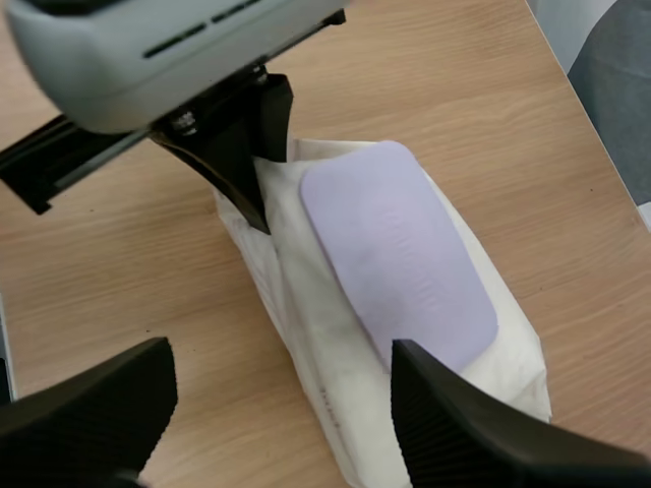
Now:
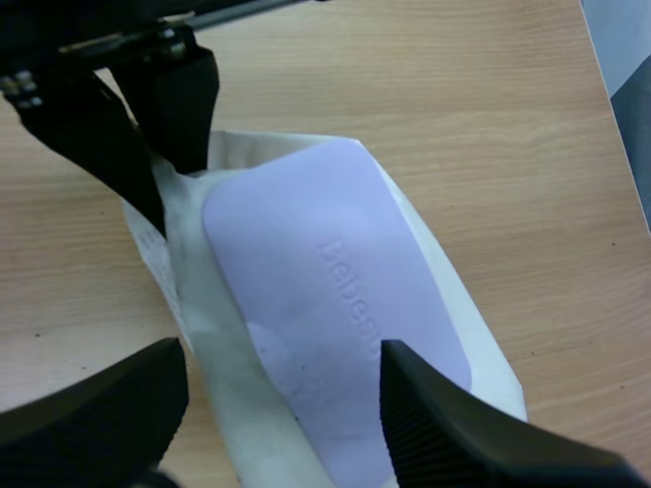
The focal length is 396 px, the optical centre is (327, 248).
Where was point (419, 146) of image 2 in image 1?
[416, 136]
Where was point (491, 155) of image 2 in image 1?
[475, 133]
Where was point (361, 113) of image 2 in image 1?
[364, 117]
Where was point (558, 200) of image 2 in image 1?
[538, 161]
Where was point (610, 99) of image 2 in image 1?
[566, 71]
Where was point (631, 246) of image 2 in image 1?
[606, 189]
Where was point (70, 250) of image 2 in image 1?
[159, 261]
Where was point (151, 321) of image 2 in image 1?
[231, 307]
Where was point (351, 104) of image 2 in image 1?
[354, 111]
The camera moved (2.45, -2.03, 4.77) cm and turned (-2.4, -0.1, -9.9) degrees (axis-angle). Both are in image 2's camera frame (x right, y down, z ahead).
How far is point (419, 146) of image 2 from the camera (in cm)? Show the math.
In image 1: (416, 136)
Lens distortion: small
Corrected for the turn = (416, 136) rotated by (2.4, 0.1, 9.9) degrees = (437, 135)
Shift in x = 437 - 419 = 18 px
Pixels from centre = 437 - 327 = 110 px
Depth = (focal length * move right - pixels from centre * move ahead) / shift = (396 * 2.45 - 110 * 4.77) / 18 = (970.2 - 524.7) / 18 = 445.5 / 18 = 24.8 cm
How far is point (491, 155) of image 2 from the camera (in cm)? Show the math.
In image 1: (475, 133)
Lens distortion: small
Corrected for the turn = (475, 133) rotated by (2.4, 0.1, 9.9) degrees = (497, 143)
Shift in y = 143 - 155 = -12 px
Pixels from centre = 143 - 248 = -105 px
Depth = (focal length * move down - pixels from centre * move ahead) / shift = (396 * (-2.03) - (-105) * 4.77) / (-12) = (-803.88 - (-500.85)) / (-12) = -303.03 / (-12) = 25.3 cm
